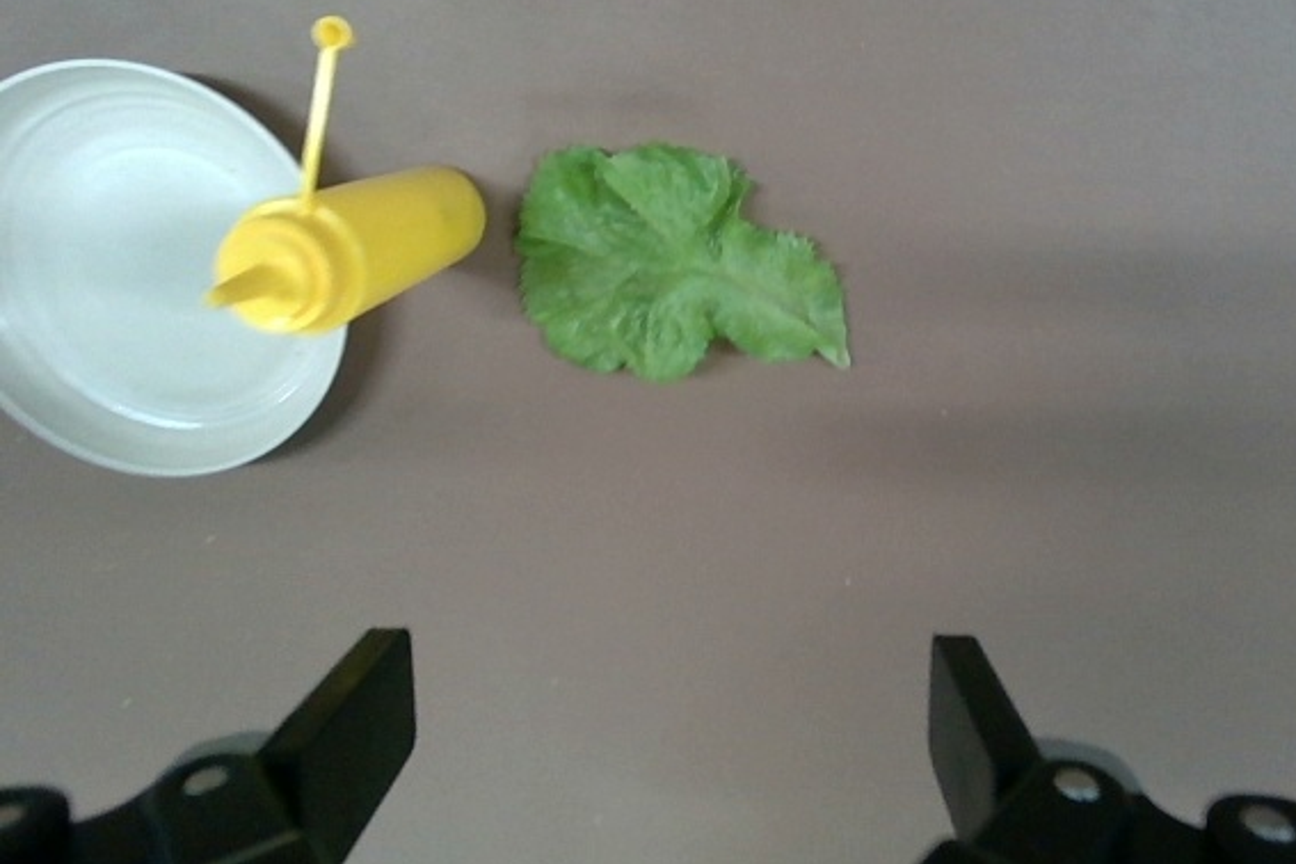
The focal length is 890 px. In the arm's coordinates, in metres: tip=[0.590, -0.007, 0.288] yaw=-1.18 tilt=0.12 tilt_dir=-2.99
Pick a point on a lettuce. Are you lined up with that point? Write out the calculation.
Lettuce: at (675, 266)
Where the gripper would land: (723, 334)
Gap right in the image ≈ -0.022 m
Gap up in the image ≈ 0.031 m
Image right, in the arm's axes = (cos(yaw), sin(yaw)) = (cos(-1.18), sin(-1.18)) = (0.381, -0.925)
Image up, in the arm's axes = (-sin(yaw), cos(yaw)) = (0.925, 0.381)
Move = gap right × image right + gap up × image up = -0.022 × (0.381, -0.925) + 0.031 × (0.925, 0.381) = (0.020, 0.032) m
Target = tip + move = (0.590, -0.007) + (0.020, 0.032) = (0.610, 0.025) m
Length of the move = √(0.020² + 0.032²) = 0.038 m
Lined up (within 0.02 m)? 0.038 ≥ 0.02, so no
